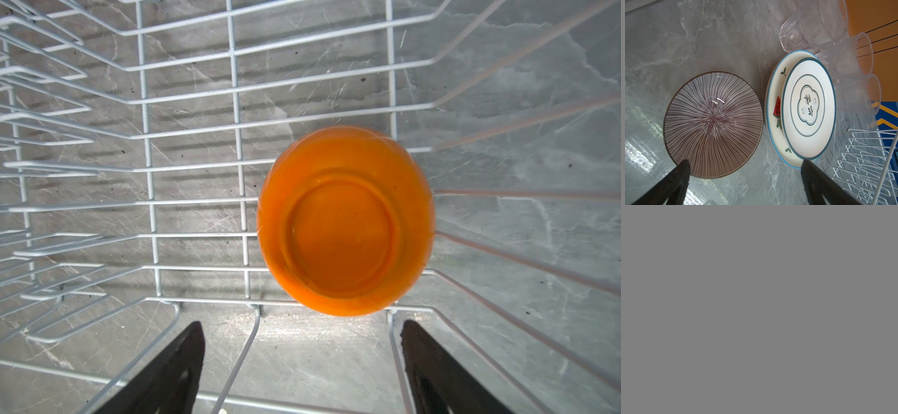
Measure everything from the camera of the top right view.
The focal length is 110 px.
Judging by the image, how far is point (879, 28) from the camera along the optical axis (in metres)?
0.408

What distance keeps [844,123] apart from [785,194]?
0.282m

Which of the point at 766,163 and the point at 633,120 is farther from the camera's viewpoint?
the point at 766,163

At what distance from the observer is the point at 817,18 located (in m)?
0.180

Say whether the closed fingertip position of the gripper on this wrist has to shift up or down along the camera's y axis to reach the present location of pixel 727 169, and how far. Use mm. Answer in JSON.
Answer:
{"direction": "down", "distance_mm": 28}

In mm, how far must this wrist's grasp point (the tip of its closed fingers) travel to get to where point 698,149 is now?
86

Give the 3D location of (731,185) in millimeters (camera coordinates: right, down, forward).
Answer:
(-52, 134, 194)

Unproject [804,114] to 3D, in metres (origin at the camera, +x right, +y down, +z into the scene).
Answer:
(0.083, 0.022, 0.241)

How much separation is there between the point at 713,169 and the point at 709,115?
0.223 ft

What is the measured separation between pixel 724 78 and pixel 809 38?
0.161m

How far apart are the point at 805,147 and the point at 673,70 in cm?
25.4

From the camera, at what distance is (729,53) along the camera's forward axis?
190 mm

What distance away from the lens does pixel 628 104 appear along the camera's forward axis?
11.9 cm

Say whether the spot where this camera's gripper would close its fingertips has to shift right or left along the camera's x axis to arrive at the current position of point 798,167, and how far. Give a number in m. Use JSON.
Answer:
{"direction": "right", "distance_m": 0.077}

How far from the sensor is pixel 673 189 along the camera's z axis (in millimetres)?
65

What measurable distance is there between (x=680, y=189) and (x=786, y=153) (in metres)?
0.163

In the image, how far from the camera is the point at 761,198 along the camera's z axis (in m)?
0.228

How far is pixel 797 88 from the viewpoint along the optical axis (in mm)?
226

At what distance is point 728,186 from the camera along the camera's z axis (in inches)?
7.53

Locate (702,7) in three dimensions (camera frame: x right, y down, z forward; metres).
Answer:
(-0.093, -0.139, 0.165)

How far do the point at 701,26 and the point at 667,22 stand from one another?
43 millimetres

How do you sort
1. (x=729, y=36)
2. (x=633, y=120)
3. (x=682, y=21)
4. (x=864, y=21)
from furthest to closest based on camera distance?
1. (x=864, y=21)
2. (x=729, y=36)
3. (x=682, y=21)
4. (x=633, y=120)

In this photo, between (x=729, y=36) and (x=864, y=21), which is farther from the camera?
(x=864, y=21)

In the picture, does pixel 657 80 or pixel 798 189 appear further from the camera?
pixel 798 189

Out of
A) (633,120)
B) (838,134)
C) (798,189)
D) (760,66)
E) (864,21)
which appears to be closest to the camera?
(633,120)

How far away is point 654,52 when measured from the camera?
0.434 feet

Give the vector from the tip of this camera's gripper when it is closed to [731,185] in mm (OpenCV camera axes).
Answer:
(-40, 83, 100)
